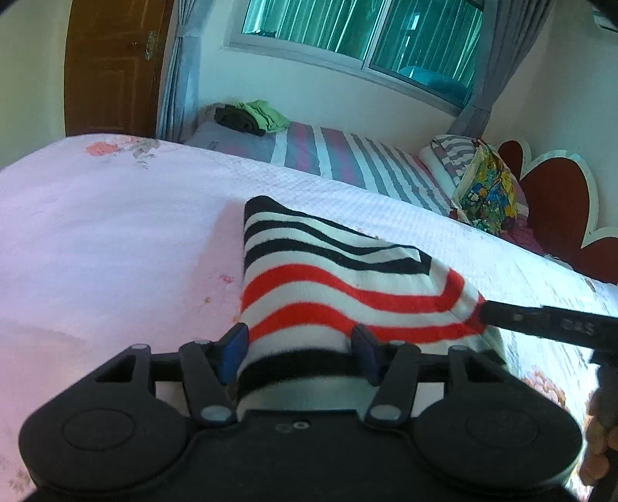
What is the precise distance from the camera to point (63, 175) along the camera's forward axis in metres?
0.276

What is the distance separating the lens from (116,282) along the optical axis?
7.95 inches

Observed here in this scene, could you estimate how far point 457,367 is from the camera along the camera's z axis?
0.258 feet

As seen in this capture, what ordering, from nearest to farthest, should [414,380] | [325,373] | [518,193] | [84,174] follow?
[414,380]
[325,373]
[84,174]
[518,193]

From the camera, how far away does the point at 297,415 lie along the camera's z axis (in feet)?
0.198

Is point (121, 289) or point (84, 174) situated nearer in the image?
point (121, 289)

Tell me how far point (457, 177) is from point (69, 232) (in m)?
1.562

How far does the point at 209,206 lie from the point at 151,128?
1685 mm

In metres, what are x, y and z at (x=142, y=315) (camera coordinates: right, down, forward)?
(-0.119, 0.039, 0.190)

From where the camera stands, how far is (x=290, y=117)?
1582 millimetres

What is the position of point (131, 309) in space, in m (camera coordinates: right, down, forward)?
(-0.129, 0.035, 0.190)

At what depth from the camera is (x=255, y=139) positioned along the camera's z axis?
1208mm

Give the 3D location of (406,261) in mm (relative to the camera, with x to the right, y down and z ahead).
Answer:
(89, -1, 236)

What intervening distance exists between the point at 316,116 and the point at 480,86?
1.139 metres

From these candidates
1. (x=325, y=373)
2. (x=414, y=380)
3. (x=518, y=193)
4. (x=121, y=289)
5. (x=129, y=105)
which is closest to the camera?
(x=414, y=380)

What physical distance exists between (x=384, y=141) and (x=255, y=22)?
113.7 centimetres

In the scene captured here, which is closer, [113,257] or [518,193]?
[113,257]

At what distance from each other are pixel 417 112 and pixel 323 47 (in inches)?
28.59

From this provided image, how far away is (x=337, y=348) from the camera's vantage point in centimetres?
13.7

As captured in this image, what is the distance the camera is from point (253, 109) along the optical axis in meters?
1.260

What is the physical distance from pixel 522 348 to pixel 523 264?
0.275m

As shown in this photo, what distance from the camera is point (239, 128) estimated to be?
1235 mm

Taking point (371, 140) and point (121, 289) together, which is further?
point (371, 140)
